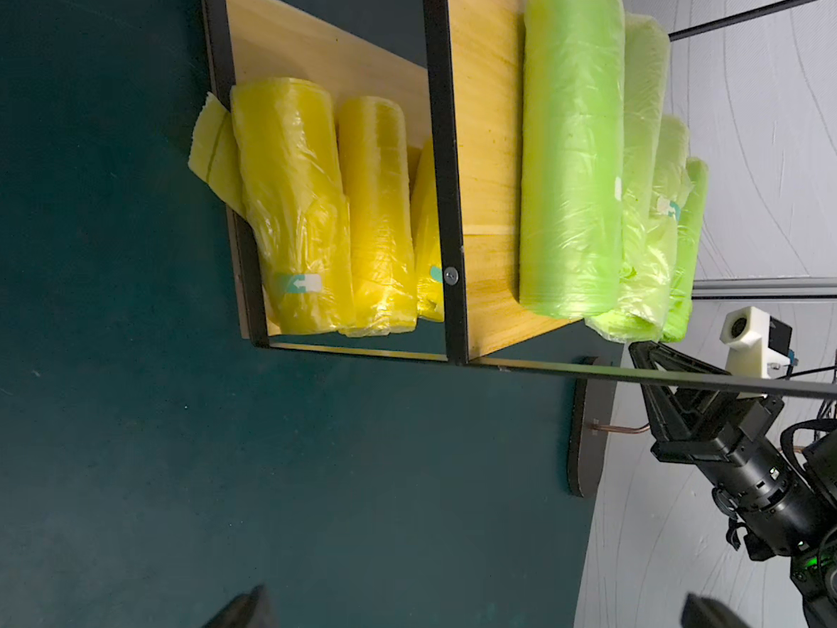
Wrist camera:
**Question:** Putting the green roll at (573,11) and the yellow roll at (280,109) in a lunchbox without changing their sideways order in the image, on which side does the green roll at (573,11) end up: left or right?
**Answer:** right

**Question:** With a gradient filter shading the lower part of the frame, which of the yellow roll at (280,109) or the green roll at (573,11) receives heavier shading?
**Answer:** the yellow roll

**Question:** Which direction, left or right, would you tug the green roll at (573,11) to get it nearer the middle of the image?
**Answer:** left

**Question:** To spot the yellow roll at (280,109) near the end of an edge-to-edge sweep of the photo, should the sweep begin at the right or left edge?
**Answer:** right

